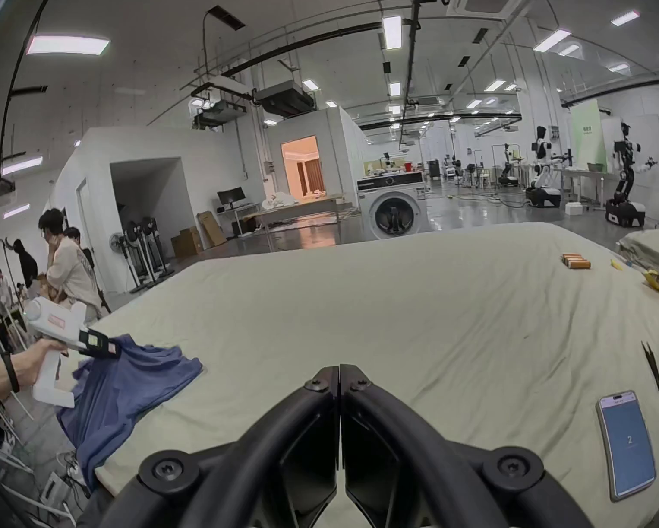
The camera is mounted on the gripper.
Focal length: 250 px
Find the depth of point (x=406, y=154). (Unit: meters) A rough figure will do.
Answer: 7.3 metres.
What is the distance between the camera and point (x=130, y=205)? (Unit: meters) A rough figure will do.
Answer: 5.3 metres.
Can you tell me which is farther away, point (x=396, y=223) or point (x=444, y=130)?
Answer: Point (x=444, y=130).
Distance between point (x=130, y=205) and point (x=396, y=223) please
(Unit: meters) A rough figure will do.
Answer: 7.0 metres.
